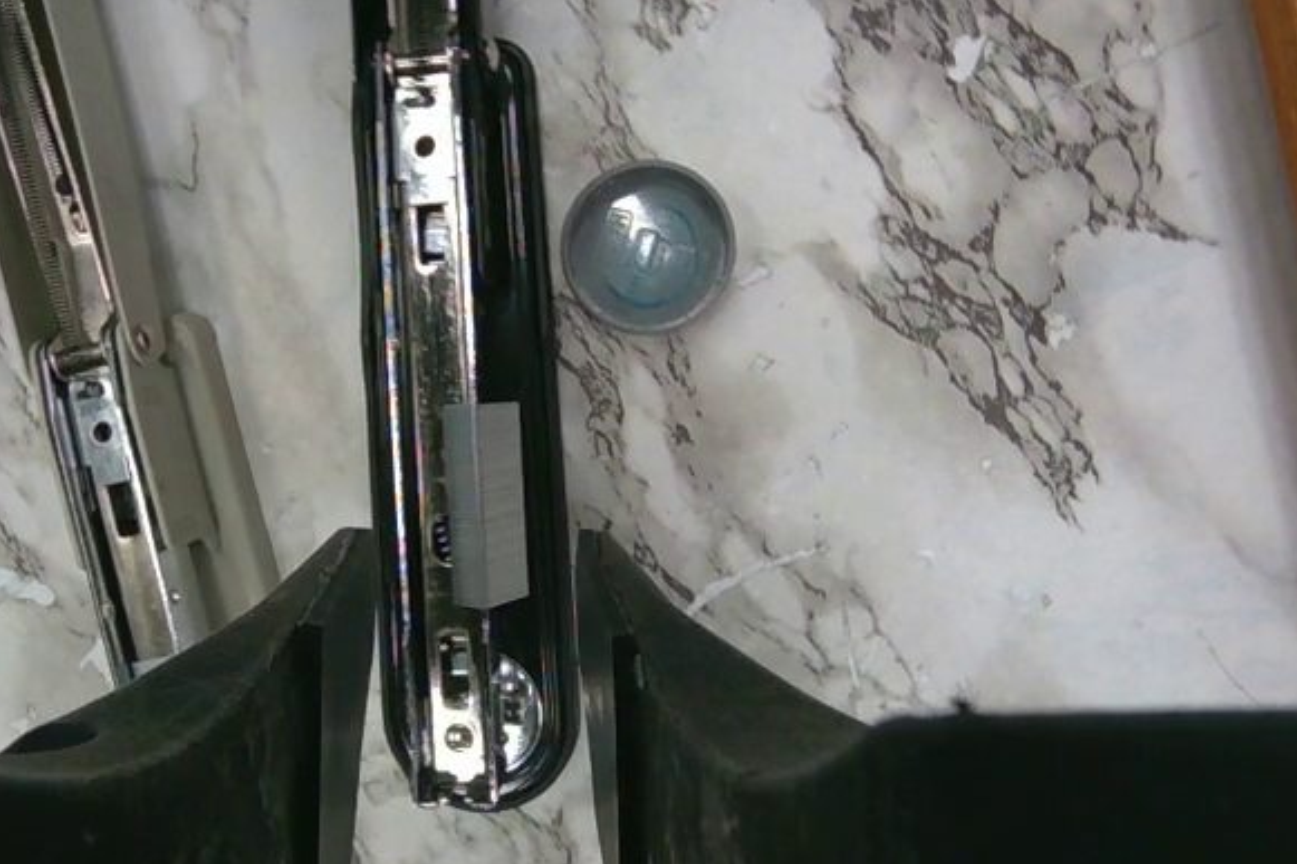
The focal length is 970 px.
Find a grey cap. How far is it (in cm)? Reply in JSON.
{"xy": [650, 222], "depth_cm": 18.2}
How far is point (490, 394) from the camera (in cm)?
17.8
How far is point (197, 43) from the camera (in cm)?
20.5
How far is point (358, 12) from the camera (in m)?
0.173
